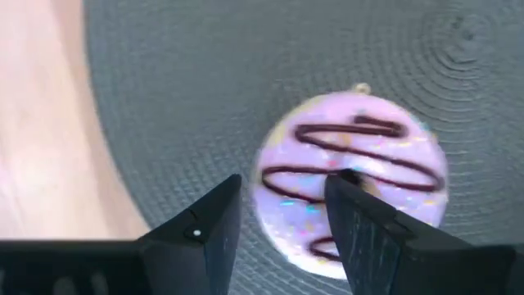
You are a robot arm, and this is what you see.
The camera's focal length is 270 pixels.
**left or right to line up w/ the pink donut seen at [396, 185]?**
Hmm, right.

